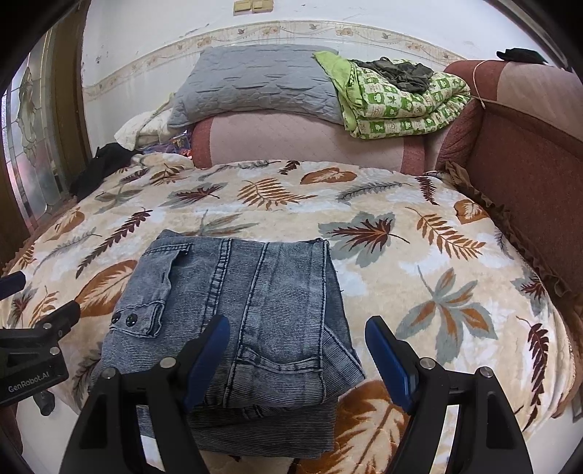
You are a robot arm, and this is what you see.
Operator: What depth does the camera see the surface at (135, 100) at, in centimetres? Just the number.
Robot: 71.8
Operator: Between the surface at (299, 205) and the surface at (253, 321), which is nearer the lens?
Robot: surface at (253, 321)
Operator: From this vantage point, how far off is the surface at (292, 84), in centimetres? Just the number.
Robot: 51.4
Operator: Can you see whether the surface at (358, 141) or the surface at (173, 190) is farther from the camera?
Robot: surface at (358, 141)
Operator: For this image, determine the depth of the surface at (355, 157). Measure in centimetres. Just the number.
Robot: 61.8
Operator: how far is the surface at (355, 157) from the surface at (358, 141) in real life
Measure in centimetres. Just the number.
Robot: 5.3
